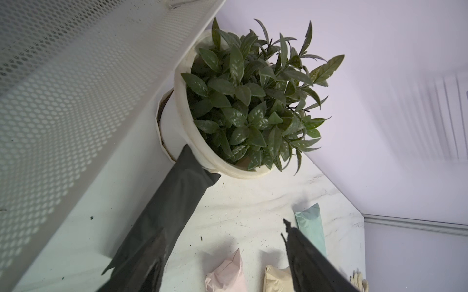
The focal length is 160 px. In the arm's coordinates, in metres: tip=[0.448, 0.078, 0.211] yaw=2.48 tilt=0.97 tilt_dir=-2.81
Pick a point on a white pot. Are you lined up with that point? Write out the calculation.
White pot: at (182, 126)
Going straight down, the gripper lands at: (153, 213)
Error right in the picture ≈ -0.015 m, ignoring height (the point only appears right of the landing spot because of the viewpoint)
Error up in the picture ≈ 0.077 m
Picture right, in the arm's axes = (cos(yaw), sin(yaw)) = (cos(2.48), sin(2.48)) = (-0.789, 0.614)
Picture up, in the arm's axes = (-sin(yaw), cos(yaw)) = (-0.614, -0.789)
Move = error right × picture right + error up × picture up = -0.015 × (-0.789, 0.614) + 0.077 × (-0.614, -0.789) = (-0.035, -0.070) m
Target = tip + move = (0.448, 0.078) + (-0.035, -0.070) = (0.413, 0.008) m
Length of the move = √((-0.035)² + (-0.070)²) = 0.078 m
Lined up (within 0.02 m)? 0.078 ≥ 0.02, so no
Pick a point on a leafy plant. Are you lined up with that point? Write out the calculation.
Leafy plant: at (247, 94)
Going straight down, the gripper lands at: (153, 213)
Error right in the picture ≈ 0.017 m
Error up in the picture ≈ 0.094 m
Picture right, in the arm's axes = (cos(yaw), sin(yaw)) = (cos(2.48), sin(2.48)) = (-0.789, 0.614)
Picture up, in the arm's axes = (-sin(yaw), cos(yaw)) = (-0.614, -0.789)
Move = error right × picture right + error up × picture up = 0.017 × (-0.789, 0.614) + 0.094 × (-0.614, -0.789) = (-0.071, -0.064) m
Target = tip + move = (0.448, 0.078) + (-0.071, -0.064) = (0.377, 0.014) m
Length of the move = √((-0.071)² + (-0.064)²) = 0.096 m
Lined up (within 0.02 m)? 0.096 ≥ 0.02, so no
